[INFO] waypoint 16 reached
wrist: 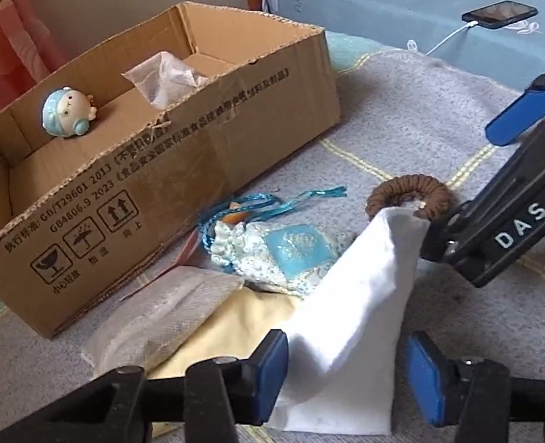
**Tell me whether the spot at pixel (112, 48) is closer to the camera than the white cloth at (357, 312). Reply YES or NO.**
NO

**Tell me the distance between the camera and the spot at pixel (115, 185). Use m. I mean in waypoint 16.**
0.225

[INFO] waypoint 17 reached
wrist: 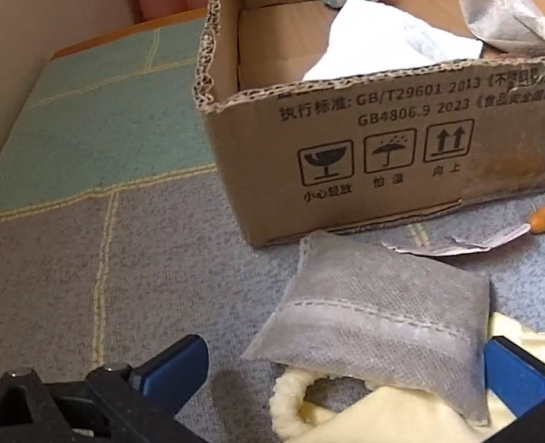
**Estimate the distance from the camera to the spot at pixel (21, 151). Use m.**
0.279

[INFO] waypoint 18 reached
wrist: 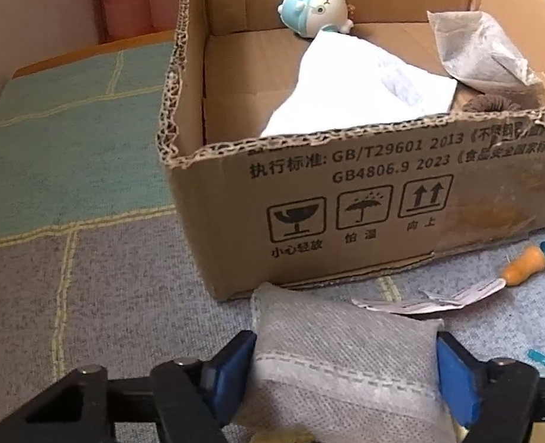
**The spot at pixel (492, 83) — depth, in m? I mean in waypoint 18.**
0.221

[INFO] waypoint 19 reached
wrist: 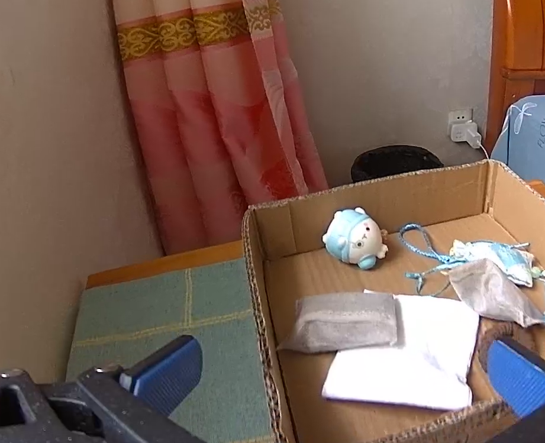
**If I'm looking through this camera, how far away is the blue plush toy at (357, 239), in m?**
0.363

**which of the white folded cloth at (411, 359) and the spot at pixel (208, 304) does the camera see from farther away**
spot at pixel (208, 304)

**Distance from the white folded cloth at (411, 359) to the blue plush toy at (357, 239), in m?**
0.122

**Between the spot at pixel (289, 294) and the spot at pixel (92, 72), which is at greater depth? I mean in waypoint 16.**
spot at pixel (92, 72)

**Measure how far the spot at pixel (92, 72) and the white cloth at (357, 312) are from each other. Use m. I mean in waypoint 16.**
0.387

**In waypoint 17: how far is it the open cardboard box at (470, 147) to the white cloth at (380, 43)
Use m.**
0.091

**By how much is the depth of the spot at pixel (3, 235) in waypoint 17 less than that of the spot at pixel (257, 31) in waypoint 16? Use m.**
0.096

